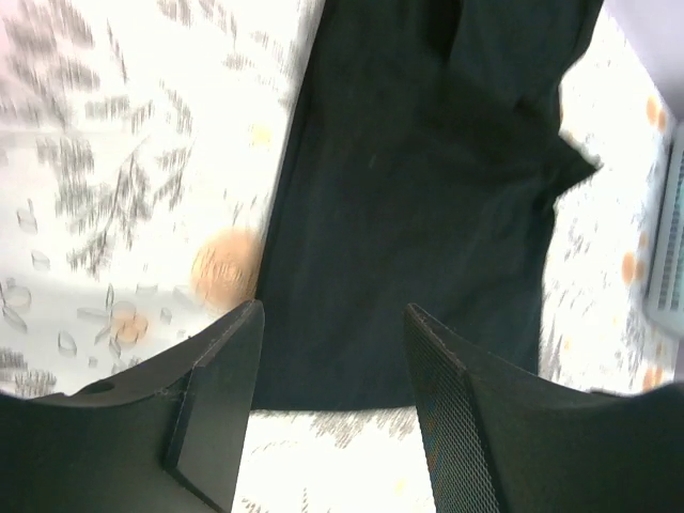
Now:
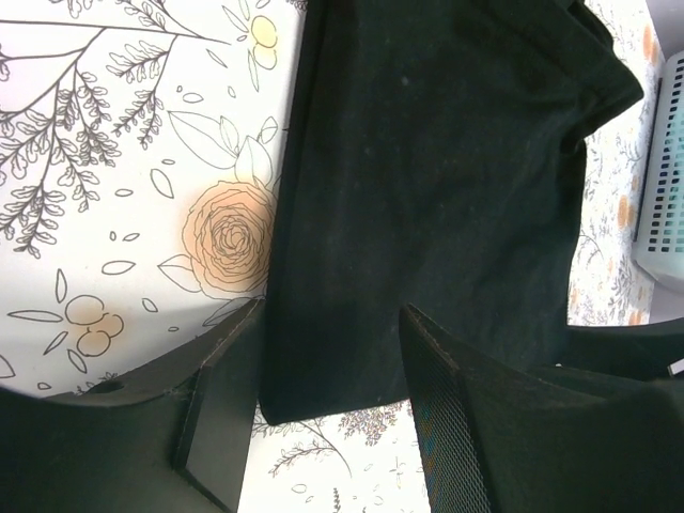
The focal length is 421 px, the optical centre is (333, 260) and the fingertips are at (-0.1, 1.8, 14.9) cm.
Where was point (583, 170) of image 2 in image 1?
[549, 230]
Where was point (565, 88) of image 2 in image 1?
[523, 162]
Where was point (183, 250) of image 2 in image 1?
[193, 277]
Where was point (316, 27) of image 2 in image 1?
[300, 127]
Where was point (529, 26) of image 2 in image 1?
[480, 119]
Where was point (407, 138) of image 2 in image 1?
[374, 204]
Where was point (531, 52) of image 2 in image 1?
[486, 137]
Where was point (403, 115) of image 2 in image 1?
[367, 188]
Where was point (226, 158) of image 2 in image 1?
[228, 217]
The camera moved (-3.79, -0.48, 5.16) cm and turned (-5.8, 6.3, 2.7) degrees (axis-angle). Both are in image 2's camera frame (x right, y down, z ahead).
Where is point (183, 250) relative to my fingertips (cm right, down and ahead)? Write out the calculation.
In image 1: (193, 277)
Lens distortion: small
With the camera's turn undone = (193, 277) rotated by (5.8, -6.3, -2.7) degrees = (139, 242)
Parallax in x = 139 - 183 = -44 px
Pixels from centre = 139 - 333 = -194 px
Depth = (focal length * move right - pixels from centre * move ahead) / parallax = (421 * (-3.79) - (-194) * 5.16) / (-44) = (-1595.59 - (-1001.04)) / (-44) = -594.55 / (-44) = 13.5 cm
Right of the camera = (x - centre x) * depth / focal length = (183 - 333) * 13.5 / 421 = -4.8 cm
Down from the camera = (y - centre y) * depth / focal length = (250 - 260) * 13.5 / 421 = -0.3 cm
From the fingertips = (right, down, depth) - fingertips = (-4.8, -0.3, 13.5) - (-0.1, 1.8, 14.9) = (-4.7, -2.1, -1.4) cm
Would the fingertips close on that exact spot? no
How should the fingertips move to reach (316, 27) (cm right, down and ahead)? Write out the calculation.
In image 1: (300, 127)
Lens distortion: small
With the camera's turn undone = (300, 127) rotated by (5.8, -6.3, -2.7) degrees = (243, 79)
Parallax in x = 243 - 316 = -73 px
Pixels from centre = 243 - 333 = -90 px
Depth = (focal length * move right - pixels from centre * move ahead) / parallax = (421 * (-3.79) - (-90) * 5.16) / (-73) = (-1595.59 - (-464.4)) / (-73) = -1131.19 / (-73) = 15.5 cm
Right of the camera = (x - centre x) * depth / focal length = (316 - 333) * 15.5 / 421 = -0.6 cm
Down from the camera = (y - centre y) * depth / focal length = (27 - 260) * 15.5 / 421 = -8.6 cm
From the fingertips = (right, down, depth) - fingertips = (-0.6, -8.6, 15.5) - (-0.1, 1.8, 14.9) = (-0.5, -10.4, 0.6) cm
Would the fingertips close on that exact spot? no
